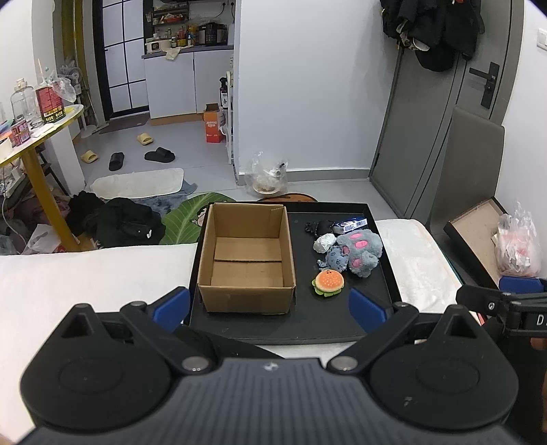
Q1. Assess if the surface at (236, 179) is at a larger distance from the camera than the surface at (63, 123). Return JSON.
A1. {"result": true}

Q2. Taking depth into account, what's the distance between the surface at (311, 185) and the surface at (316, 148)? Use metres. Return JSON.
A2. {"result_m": 0.23}

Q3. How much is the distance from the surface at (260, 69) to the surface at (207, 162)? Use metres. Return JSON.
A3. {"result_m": 0.79}

